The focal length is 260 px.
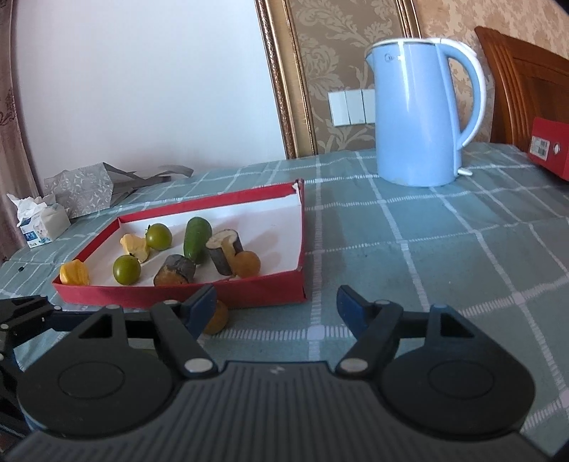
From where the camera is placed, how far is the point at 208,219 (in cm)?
38.3

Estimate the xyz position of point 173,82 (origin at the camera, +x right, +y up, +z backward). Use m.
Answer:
(-0.324, 0.453, -0.705)

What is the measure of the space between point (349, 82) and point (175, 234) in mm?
543

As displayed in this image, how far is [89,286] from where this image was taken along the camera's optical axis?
22.5cm

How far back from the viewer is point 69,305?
0.836ft

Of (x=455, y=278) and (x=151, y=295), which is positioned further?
(x=151, y=295)

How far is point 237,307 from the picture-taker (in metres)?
0.22

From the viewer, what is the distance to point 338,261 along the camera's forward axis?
0.834 feet

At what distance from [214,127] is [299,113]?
285 millimetres

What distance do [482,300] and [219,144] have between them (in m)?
0.78

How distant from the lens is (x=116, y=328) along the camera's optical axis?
6.6 cm

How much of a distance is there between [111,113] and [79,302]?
0.80 m

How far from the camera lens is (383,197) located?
1.168 ft

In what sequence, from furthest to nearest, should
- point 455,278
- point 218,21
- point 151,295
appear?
point 218,21 > point 151,295 > point 455,278

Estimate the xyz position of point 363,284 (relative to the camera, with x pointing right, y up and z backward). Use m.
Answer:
(0.075, -0.051, -0.216)

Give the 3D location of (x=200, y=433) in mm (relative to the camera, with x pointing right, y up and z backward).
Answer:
(-14, -38, -36)

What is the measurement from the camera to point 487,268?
188mm

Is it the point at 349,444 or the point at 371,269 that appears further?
the point at 371,269

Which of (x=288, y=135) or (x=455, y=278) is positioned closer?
(x=455, y=278)

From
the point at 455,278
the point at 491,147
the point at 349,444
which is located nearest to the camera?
the point at 349,444

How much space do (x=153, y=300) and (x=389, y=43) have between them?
0.46 metres

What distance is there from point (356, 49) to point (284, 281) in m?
0.62

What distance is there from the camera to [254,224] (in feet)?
1.13
